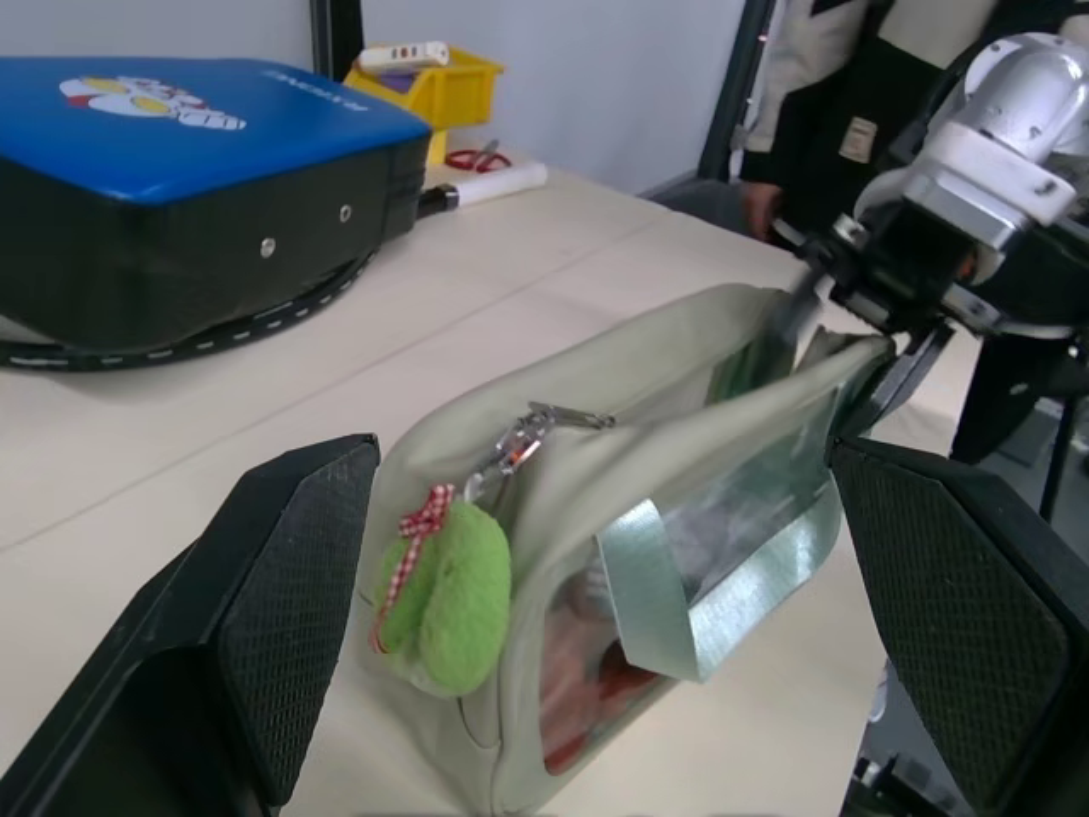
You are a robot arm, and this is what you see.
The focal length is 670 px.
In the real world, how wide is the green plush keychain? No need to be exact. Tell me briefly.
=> For the green plush keychain, the width is 38 millimeters.
